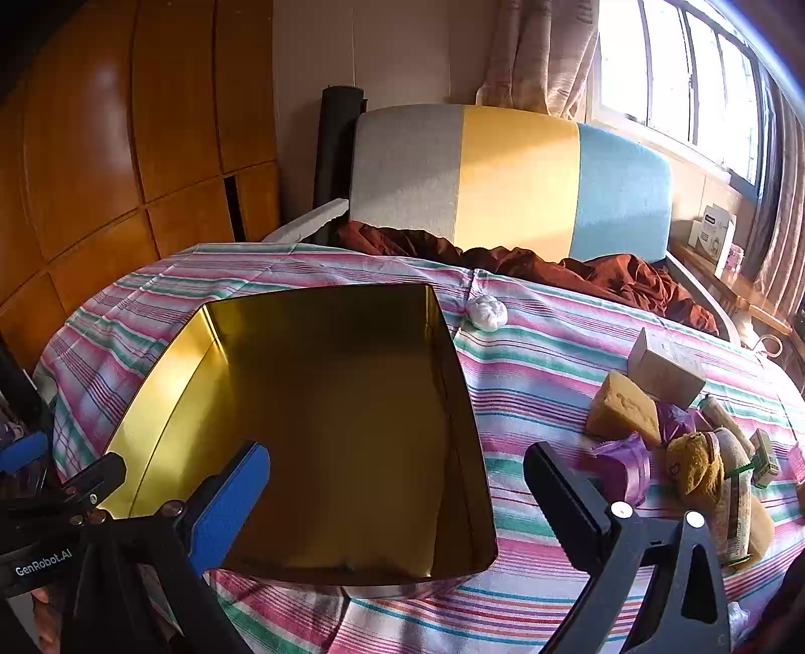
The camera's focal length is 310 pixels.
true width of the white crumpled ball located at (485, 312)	4 cm
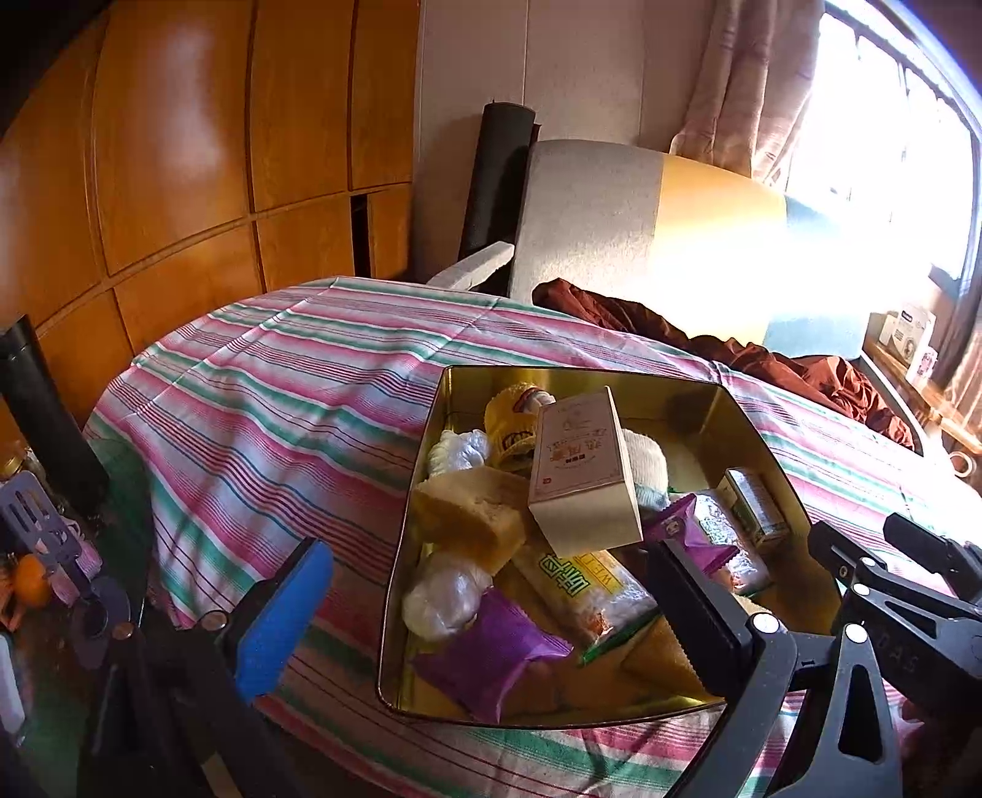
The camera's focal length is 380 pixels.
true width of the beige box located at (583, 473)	5 cm
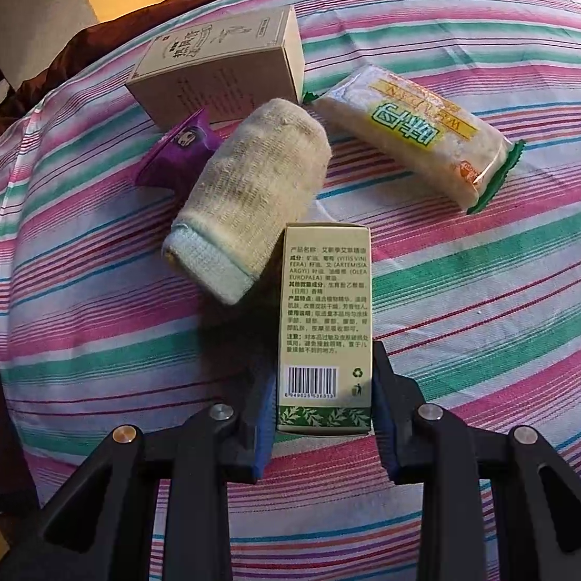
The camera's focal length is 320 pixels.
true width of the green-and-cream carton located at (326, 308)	3 cm
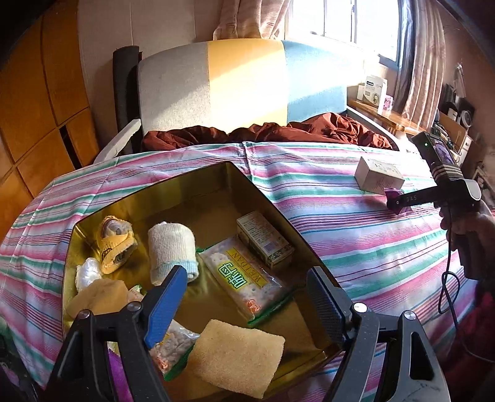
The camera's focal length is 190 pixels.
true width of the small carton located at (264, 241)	3 cm
